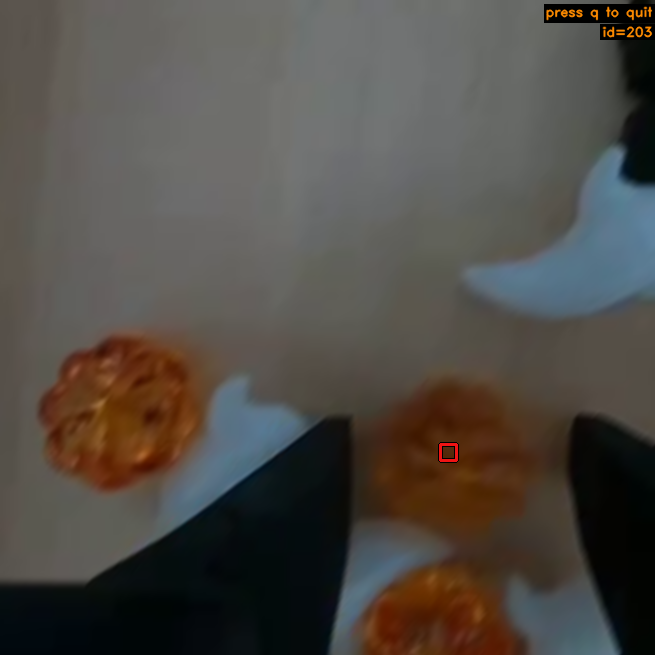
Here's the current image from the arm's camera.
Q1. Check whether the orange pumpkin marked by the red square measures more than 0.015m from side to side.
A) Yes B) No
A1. A

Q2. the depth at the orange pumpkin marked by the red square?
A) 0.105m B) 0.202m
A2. A

